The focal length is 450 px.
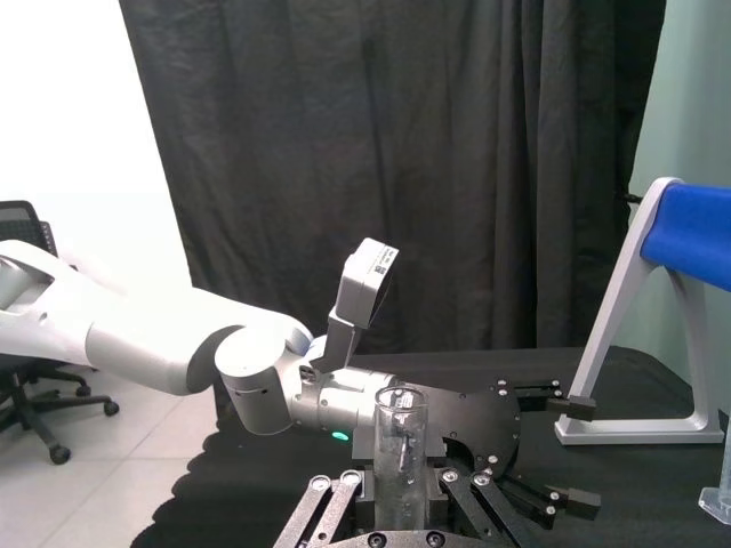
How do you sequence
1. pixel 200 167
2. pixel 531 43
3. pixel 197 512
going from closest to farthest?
pixel 197 512, pixel 531 43, pixel 200 167

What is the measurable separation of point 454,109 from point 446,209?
238mm

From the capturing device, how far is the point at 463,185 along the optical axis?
1.06 m

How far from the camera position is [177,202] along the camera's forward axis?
134.5cm

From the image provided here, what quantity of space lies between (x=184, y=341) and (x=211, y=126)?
3.394 ft

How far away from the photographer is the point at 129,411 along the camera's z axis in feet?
6.50

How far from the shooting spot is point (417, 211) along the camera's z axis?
116.1 centimetres

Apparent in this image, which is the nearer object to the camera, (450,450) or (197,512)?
(450,450)

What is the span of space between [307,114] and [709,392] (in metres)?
1.04

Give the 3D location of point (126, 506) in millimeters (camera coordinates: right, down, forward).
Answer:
(-770, 712, 1406)

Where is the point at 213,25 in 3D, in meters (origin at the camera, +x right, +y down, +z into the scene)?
(-0.418, -0.682, 1.188)

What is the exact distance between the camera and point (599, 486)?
41.6cm

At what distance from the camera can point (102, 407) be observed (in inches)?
79.70

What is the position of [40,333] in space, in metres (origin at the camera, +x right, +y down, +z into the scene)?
(-0.310, 0.050, 0.420)

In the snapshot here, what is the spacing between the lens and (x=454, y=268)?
112.1 centimetres

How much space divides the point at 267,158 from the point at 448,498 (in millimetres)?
1210

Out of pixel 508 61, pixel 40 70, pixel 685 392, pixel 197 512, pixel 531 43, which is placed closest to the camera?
pixel 197 512

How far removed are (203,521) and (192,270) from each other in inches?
42.52

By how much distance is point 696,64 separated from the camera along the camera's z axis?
92.8 cm

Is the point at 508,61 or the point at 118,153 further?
the point at 118,153

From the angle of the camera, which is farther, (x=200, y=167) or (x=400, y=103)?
(x=200, y=167)

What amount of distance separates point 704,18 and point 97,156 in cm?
213.7

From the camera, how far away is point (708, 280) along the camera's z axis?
334 mm
